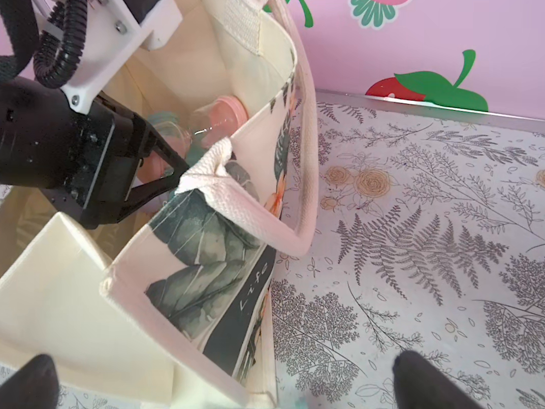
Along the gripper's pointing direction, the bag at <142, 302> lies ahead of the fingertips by 0.05 m.
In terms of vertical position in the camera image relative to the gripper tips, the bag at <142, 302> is further up.
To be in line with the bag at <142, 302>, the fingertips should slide 0.04 m to the left.
